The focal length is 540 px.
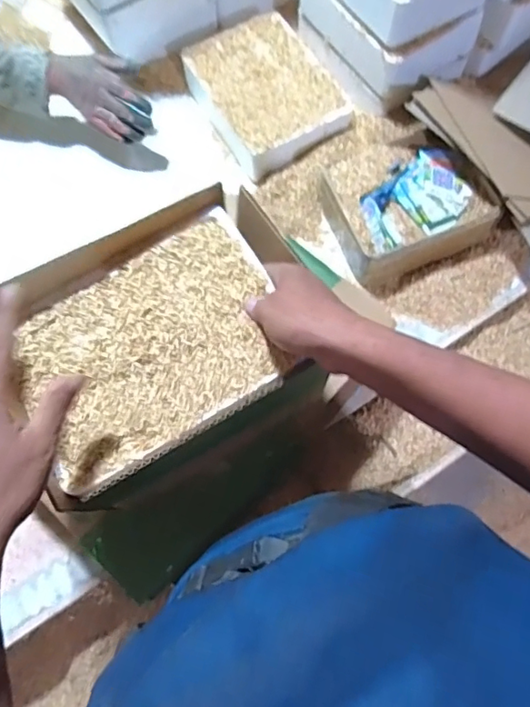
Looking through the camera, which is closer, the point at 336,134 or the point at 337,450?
the point at 337,450

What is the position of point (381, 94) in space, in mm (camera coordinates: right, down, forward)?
(178, -395, 836)

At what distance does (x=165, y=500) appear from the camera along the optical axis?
0.578 m

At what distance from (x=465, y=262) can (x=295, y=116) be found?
0.340 meters

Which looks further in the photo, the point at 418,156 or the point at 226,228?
the point at 418,156

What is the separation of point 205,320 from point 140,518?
0.239 metres

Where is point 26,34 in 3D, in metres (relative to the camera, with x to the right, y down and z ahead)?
(-0.414, -0.553, 0.971)

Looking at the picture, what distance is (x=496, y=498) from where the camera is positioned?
1.379 meters

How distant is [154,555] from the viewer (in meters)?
0.575

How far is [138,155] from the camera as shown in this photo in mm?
870

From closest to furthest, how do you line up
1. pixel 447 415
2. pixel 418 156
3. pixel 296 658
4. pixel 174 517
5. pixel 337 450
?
1. pixel 296 658
2. pixel 447 415
3. pixel 174 517
4. pixel 337 450
5. pixel 418 156

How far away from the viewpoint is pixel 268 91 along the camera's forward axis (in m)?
0.857

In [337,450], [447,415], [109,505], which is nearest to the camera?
[447,415]

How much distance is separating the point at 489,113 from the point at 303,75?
297 mm

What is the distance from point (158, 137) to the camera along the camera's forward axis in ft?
3.042

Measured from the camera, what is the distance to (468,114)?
85.1cm

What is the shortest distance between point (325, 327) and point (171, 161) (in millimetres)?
635

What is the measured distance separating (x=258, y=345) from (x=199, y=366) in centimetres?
5.4

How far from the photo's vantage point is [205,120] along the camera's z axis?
932 mm

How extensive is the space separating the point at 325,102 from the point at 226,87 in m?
0.156

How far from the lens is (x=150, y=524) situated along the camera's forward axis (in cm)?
57.5

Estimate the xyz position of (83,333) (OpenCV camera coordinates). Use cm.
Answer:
(-16.3, -1.7, 49.1)

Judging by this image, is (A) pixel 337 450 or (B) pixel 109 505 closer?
(B) pixel 109 505
